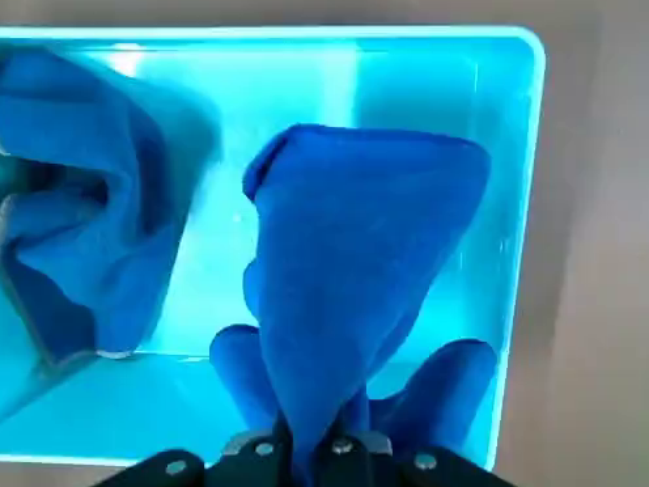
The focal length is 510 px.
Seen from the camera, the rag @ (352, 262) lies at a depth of 15.2 cm.
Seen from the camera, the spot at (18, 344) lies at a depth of 34.8 cm.
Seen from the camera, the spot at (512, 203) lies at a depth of 23.7 cm.
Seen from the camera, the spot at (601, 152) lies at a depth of 31.2 cm.
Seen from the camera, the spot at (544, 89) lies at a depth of 30.2 cm.
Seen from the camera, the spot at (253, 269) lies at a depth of 17.0 cm.
